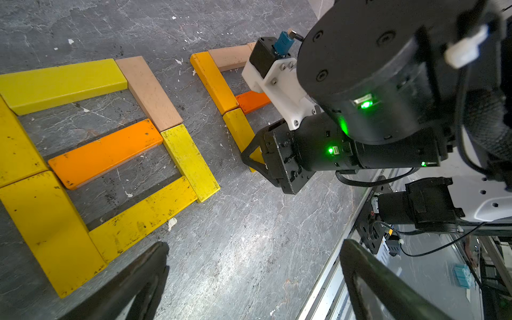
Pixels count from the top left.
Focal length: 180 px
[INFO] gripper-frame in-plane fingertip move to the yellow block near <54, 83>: left 0.186m, up 0.067m
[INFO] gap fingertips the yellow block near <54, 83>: 0.227m
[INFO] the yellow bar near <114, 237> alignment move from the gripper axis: left 0.123m, down 0.045m
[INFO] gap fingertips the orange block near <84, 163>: 0.172m
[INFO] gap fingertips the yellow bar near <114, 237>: 0.139m
